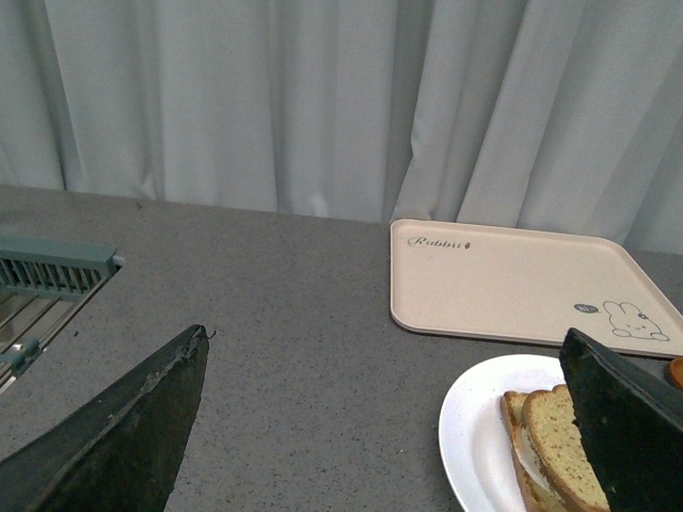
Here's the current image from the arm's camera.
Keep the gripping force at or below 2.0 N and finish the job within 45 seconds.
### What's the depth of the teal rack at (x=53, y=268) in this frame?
About 620 millimetres.

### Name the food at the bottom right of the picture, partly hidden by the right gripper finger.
A sandwich

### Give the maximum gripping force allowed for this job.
2.0 N

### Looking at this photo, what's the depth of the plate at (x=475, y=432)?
About 379 millimetres from the camera.

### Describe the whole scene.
A speckled grey surface stands in front of a pale grey curtain, with a green slatted rack at the left edge. On the right are a pale pink board with a rabbit drawing and a white plate holding a sandwich. Two dark gripper fingers reach in from the lower corners.

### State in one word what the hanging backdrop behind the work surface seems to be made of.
Fabric

